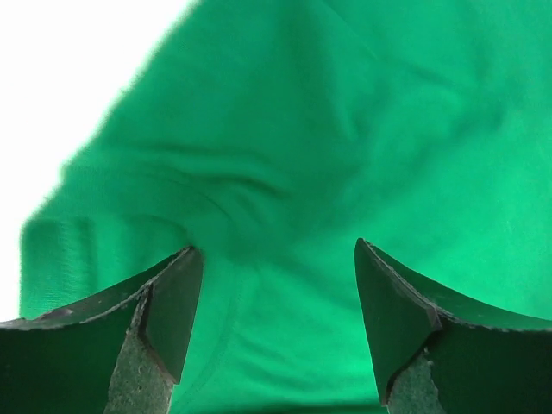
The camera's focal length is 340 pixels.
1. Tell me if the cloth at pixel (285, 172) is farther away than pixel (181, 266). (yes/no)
Yes.
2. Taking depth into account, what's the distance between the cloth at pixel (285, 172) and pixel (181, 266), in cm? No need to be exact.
Roughly 6 centimeters.
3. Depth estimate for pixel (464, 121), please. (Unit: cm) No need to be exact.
Roughly 17 centimeters.
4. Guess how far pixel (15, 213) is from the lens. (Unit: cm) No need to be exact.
Roughly 13 centimeters.
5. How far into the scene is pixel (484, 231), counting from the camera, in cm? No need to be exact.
Roughly 19 centimeters.
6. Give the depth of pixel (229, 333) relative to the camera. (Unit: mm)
Roughly 171 millimeters.
